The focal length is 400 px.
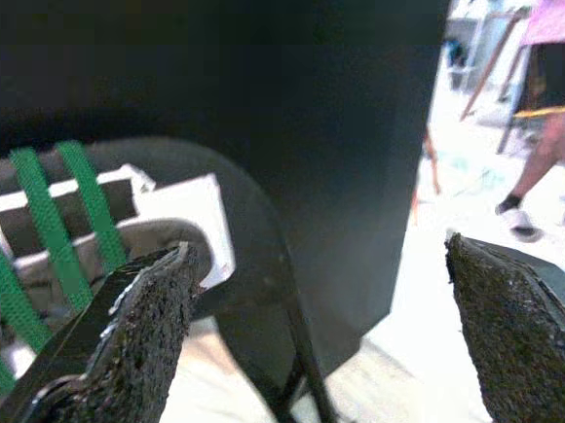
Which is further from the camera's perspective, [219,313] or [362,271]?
[362,271]

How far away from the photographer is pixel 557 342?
0.063 m

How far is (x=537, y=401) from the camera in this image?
0.067 meters

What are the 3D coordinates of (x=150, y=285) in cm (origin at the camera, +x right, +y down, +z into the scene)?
(-2.5, 1.4, 7.6)

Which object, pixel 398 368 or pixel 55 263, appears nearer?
pixel 55 263

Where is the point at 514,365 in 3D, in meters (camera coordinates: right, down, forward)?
(0.044, 0.029, 0.074)

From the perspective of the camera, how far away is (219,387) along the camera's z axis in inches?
15.83

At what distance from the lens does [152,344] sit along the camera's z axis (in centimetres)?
7.7

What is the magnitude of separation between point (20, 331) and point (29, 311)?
1.5 centimetres

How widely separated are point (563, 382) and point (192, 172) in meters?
0.333

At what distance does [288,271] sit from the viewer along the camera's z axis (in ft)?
1.360

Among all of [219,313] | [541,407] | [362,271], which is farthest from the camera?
[362,271]

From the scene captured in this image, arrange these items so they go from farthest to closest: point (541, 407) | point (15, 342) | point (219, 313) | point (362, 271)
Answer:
point (362, 271)
point (219, 313)
point (15, 342)
point (541, 407)

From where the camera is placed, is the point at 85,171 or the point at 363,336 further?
the point at 363,336

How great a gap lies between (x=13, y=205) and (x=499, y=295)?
0.316 m

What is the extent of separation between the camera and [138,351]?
7.0 cm

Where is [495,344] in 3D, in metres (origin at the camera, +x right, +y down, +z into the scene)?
(0.044, 0.028, 0.080)

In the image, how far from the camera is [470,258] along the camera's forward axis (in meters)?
0.093

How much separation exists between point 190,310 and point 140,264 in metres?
0.027

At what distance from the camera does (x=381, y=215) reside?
856 mm

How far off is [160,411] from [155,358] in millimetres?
14

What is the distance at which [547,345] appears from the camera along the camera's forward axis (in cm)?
6.5

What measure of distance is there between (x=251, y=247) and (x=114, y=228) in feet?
0.442
